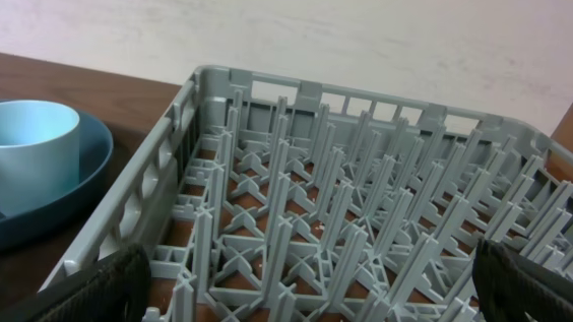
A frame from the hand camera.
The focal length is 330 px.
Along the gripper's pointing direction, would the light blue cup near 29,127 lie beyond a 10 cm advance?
yep
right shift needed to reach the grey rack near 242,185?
nope
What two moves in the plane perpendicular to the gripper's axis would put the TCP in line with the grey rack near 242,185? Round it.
left 7 cm, down 11 cm
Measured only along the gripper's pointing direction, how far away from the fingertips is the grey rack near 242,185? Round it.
24 cm
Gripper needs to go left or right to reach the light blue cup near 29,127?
left
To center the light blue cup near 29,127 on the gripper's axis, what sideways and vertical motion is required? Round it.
left 24 cm, down 3 cm
